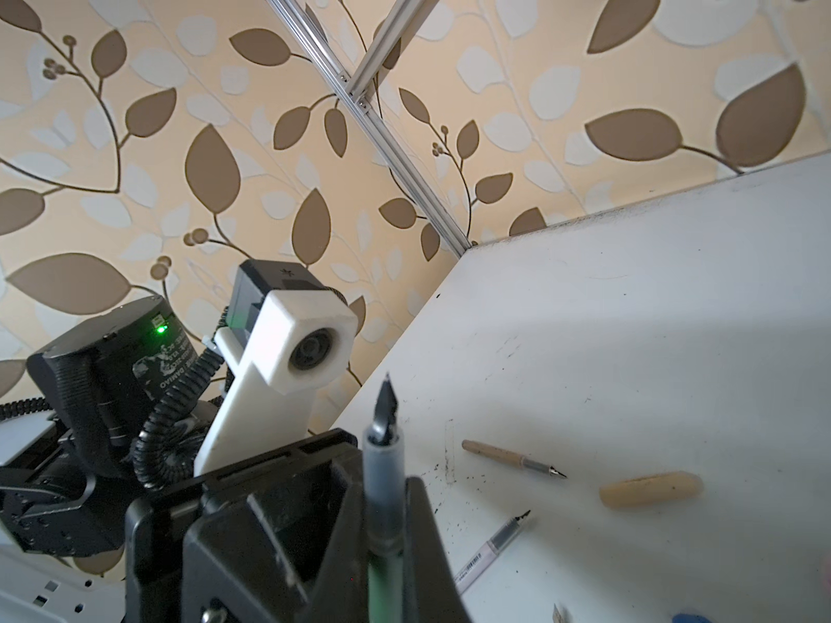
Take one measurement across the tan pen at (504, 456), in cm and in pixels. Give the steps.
Physical size: about 11.1 cm
Opposite edges: (461, 444), (564, 474)
Apparent size = sqrt((564 - 461)^2 + (474 - 444)^2) = 107 px
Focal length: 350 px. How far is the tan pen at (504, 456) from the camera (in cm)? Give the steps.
Distance = focal length * physical size / apparent size = 350 * 11.1 / 107 = 36.3 cm
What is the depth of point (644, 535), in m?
0.233
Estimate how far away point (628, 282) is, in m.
0.404
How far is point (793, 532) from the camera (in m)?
0.190
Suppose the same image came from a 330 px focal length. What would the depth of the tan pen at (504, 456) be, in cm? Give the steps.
Distance = focal length * physical size / apparent size = 330 * 11.1 / 107 = 34.2 cm
